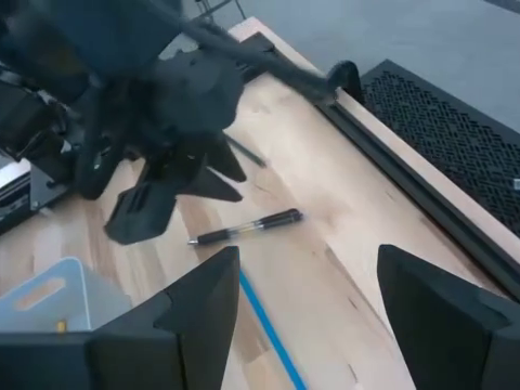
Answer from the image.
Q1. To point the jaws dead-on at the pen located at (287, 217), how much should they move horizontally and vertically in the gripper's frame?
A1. right 0.2 centimeters, then down 10.2 centimeters

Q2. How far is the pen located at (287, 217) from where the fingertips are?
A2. 27.9 centimeters

